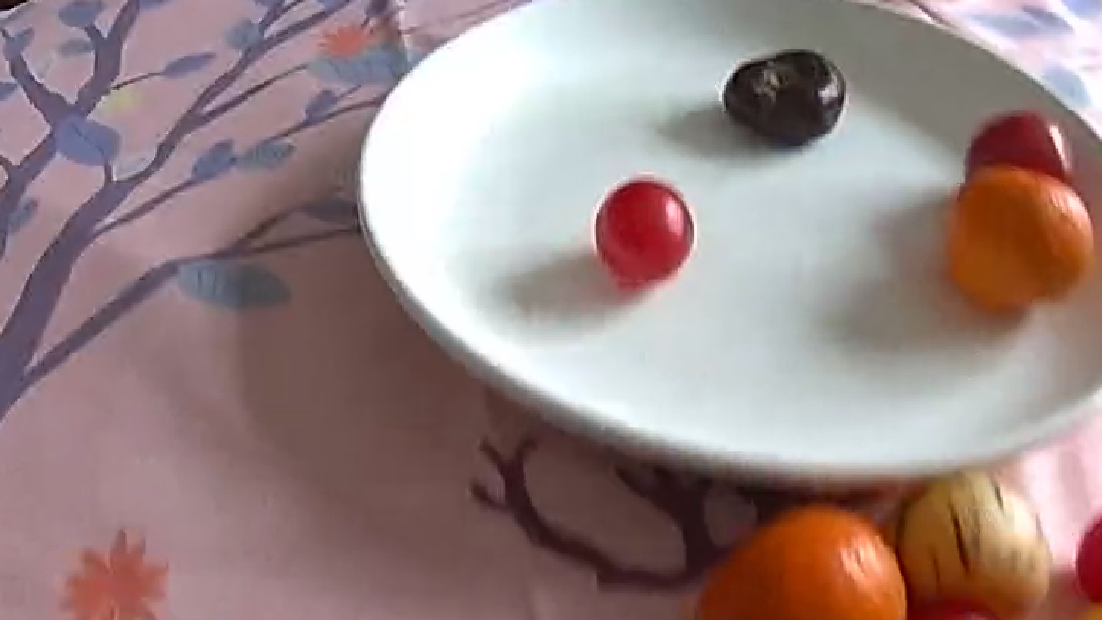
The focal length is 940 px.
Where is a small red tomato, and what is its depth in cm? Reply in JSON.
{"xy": [645, 230], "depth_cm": 26.3}
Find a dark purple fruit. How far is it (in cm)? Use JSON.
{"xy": [782, 98], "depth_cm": 32.1}
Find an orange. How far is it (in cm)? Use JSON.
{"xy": [1018, 238], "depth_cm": 24.7}
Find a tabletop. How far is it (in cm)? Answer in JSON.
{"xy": [28, 471], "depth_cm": 24.0}
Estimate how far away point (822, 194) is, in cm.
31.5
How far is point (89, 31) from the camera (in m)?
0.414
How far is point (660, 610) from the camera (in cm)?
21.7
